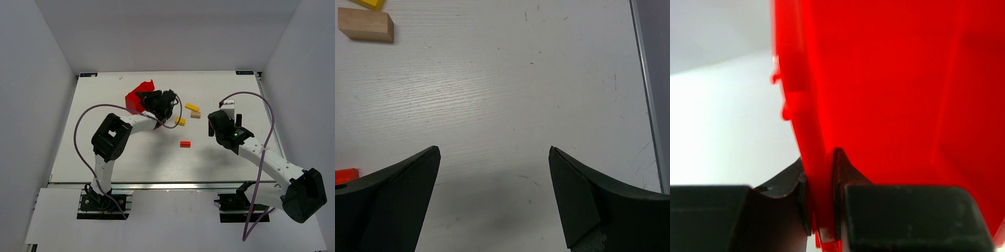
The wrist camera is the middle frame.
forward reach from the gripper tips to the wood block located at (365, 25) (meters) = 0.151
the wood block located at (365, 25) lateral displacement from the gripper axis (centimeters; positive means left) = 14.8
